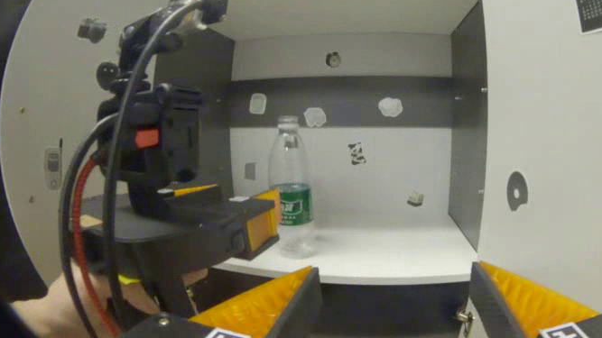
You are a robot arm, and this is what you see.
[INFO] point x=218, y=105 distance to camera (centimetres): 62.1
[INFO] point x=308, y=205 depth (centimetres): 45.5
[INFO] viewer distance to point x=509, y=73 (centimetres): 22.2
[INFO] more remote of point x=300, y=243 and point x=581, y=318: point x=300, y=243
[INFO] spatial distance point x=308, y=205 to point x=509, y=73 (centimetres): 35.4
